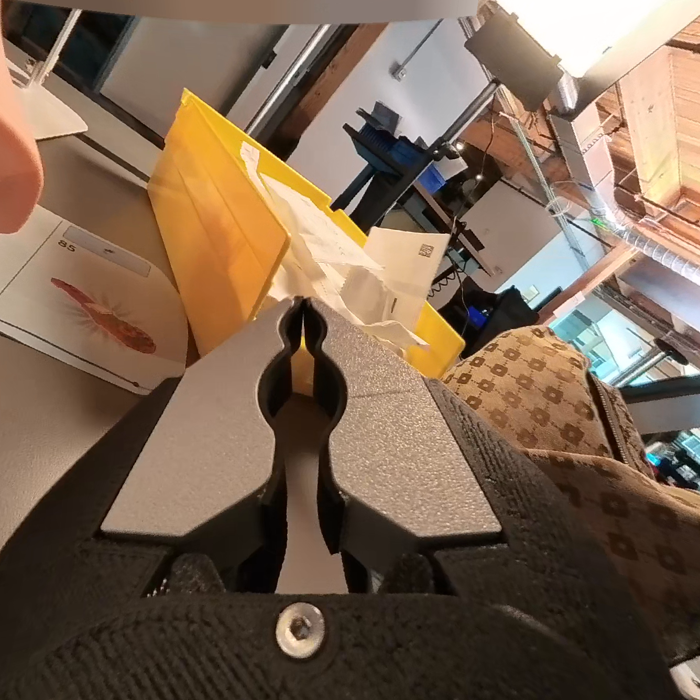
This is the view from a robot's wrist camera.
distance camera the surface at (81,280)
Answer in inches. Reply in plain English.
In camera coordinates, the surface at (81,280) has a depth of 8.9 in.
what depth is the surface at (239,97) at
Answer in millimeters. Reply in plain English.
The camera sees the surface at (239,97) at a depth of 3703 mm.
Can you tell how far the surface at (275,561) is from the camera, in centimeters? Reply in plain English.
The estimated depth of the surface at (275,561) from the camera is 19.2 cm.
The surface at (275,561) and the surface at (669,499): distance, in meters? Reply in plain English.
The estimated distance from the surface at (669,499) to the surface at (275,561) is 0.270 m.
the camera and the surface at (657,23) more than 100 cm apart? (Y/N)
N.
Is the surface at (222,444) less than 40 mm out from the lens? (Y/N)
N.
